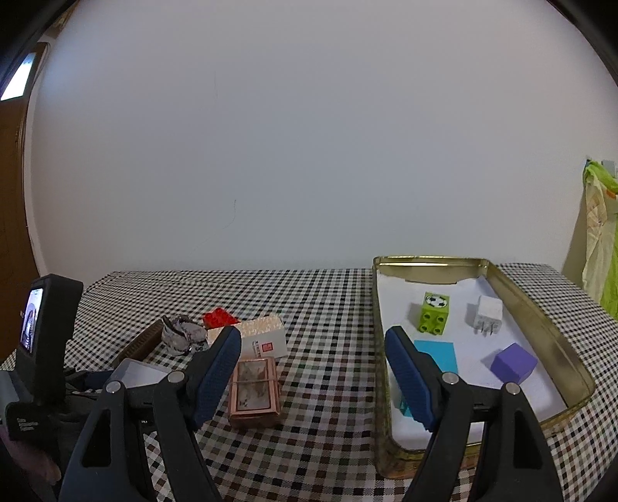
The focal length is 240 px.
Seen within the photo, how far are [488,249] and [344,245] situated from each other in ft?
1.04

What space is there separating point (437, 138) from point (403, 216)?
0.17 m

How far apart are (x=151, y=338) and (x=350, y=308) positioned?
0.26 meters

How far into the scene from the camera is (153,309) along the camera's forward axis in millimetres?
317

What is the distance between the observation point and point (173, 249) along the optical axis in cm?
56.9

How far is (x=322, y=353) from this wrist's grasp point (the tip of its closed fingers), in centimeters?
11.8

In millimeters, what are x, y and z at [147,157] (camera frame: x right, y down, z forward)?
(-441, -277, 483)

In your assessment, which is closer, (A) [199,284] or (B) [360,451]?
(B) [360,451]

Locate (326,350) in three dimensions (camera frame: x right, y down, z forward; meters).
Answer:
(0.014, 0.092, 0.237)

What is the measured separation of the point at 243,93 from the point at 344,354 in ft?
1.63

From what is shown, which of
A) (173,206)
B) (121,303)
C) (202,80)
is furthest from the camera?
(173,206)

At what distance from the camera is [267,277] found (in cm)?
40.9

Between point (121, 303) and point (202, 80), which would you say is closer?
point (121, 303)

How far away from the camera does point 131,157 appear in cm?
48.9

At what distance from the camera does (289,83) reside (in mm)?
366

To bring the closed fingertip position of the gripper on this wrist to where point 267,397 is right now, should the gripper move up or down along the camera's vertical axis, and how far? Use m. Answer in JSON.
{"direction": "down", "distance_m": 0.074}

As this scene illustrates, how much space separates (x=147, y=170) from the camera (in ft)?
1.63

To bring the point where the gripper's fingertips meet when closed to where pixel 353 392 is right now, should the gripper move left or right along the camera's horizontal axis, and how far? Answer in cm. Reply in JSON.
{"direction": "right", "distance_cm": 3.4}

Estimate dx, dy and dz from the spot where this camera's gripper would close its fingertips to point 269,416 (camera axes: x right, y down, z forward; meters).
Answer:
(-0.034, 0.080, 0.022)

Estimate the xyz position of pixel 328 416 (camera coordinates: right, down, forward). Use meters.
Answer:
(0.012, 0.123, 0.161)

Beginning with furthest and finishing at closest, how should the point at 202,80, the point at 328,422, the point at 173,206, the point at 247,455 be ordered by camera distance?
the point at 173,206, the point at 202,80, the point at 328,422, the point at 247,455

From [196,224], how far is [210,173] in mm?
130

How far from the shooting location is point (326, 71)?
344mm

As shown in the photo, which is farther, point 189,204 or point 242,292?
point 189,204

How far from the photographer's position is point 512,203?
361mm

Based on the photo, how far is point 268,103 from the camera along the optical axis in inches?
15.40

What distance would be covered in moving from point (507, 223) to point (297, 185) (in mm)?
450
